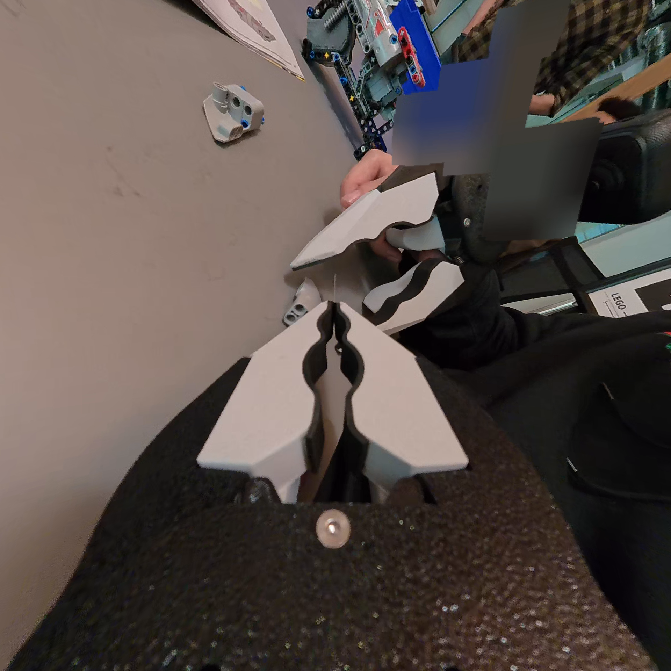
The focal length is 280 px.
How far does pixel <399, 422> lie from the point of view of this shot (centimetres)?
7.5
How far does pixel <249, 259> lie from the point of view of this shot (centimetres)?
15.4
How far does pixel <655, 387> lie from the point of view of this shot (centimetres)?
19.9
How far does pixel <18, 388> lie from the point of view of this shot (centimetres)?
7.6
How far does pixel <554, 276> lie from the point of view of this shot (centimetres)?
114.5
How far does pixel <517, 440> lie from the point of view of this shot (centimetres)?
20.5
